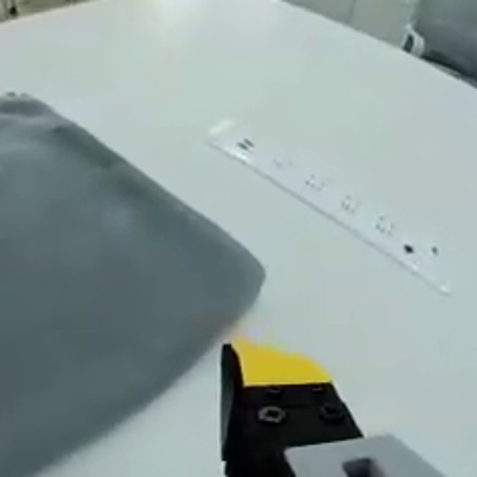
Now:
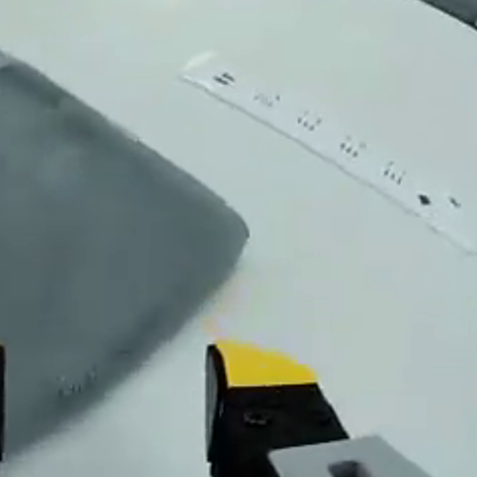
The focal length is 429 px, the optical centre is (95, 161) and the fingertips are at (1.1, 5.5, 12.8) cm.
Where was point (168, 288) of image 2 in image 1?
[191, 326]
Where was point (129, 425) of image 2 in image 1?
[145, 448]
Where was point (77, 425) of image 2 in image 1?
[95, 447]
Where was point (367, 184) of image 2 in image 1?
[362, 237]
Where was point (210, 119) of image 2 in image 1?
[233, 181]
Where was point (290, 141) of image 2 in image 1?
[299, 201]
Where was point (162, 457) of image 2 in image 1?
out of view
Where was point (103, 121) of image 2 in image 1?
[147, 182]
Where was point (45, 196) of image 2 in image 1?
[95, 246]
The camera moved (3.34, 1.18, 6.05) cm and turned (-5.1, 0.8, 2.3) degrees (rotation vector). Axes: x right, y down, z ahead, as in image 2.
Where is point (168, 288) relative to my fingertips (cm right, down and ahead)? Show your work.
In image 1: (191, 326)
Lens distortion: too large to triangulate
Estimated depth ≈ 21.2 cm
Right of the camera ≈ 3.7 cm
Down from the camera ≈ 6.6 cm
From the fingertips = (right, down, depth) - fingertips = (3.7, 6.6, 21.2) - (1.1, 5.5, 12.8) = (2.6, 1.1, 8.4) cm
Would closing now pinch that exact spot? no
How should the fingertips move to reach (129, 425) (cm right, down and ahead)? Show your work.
In image 1: (145, 448)
Lens distortion: too large to triangulate
Estimated depth ≈ 16.1 cm
Right of the camera ≈ 1.5 cm
Down from the camera ≈ 11.6 cm
From the fingertips = (right, down, depth) - fingertips = (1.5, 11.6, 16.1) - (1.1, 5.5, 12.8) = (0.4, 6.1, 3.3) cm
Would closing now pinch that exact spot? no
